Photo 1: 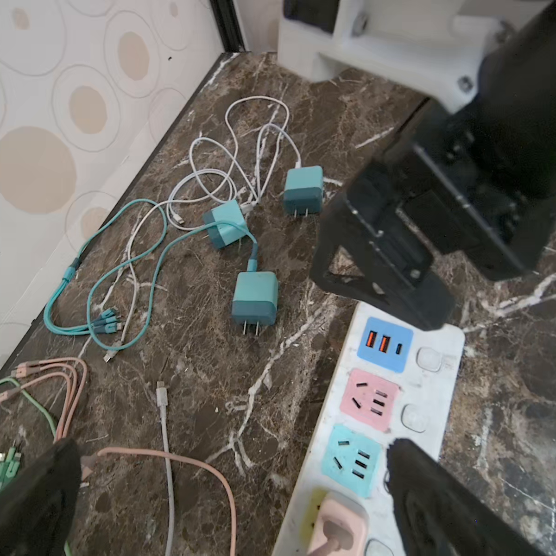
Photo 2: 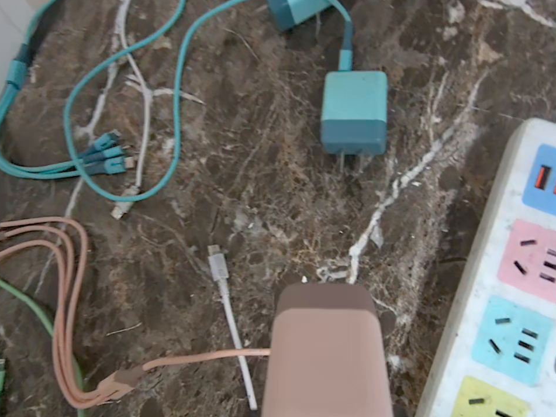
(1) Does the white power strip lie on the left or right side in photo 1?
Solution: Right
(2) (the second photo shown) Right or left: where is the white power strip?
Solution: Right
